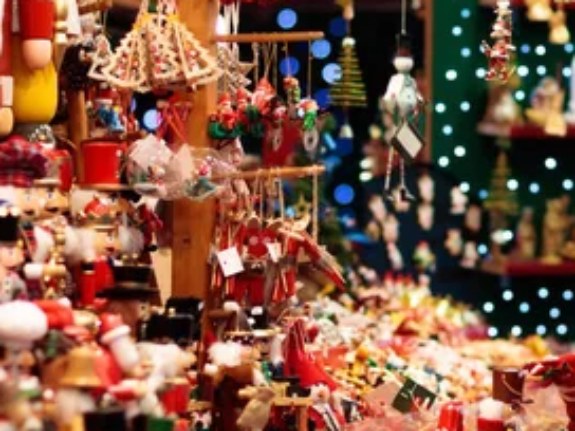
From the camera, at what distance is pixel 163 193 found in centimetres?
438

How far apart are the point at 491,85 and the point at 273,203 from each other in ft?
12.2

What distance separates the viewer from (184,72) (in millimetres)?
4435

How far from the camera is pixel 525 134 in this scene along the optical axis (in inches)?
327

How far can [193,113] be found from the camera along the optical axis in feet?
15.1

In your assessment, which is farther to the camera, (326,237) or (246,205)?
(326,237)

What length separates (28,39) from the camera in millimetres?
4192

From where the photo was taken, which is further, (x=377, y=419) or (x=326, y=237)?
(x=326, y=237)

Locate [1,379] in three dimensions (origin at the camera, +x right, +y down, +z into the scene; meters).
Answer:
(-0.45, 0.26, 3.18)

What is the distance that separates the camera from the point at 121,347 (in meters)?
3.47

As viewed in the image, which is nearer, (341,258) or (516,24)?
(341,258)

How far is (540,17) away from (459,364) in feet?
8.85

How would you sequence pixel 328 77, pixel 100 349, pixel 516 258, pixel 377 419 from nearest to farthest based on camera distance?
pixel 100 349, pixel 377 419, pixel 328 77, pixel 516 258

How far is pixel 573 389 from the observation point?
14.1 feet

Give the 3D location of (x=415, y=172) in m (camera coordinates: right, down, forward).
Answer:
(0.53, -0.18, 8.36)

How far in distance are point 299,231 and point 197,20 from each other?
556 millimetres

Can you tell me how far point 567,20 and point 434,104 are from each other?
26.7 inches

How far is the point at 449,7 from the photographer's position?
8.42 metres

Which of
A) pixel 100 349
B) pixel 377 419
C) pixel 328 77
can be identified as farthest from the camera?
pixel 328 77

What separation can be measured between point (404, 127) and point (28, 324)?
205 centimetres

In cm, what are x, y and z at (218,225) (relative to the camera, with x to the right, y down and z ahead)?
(-16, 2, 462)

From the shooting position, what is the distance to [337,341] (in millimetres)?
5263

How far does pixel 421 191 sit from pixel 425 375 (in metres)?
2.95
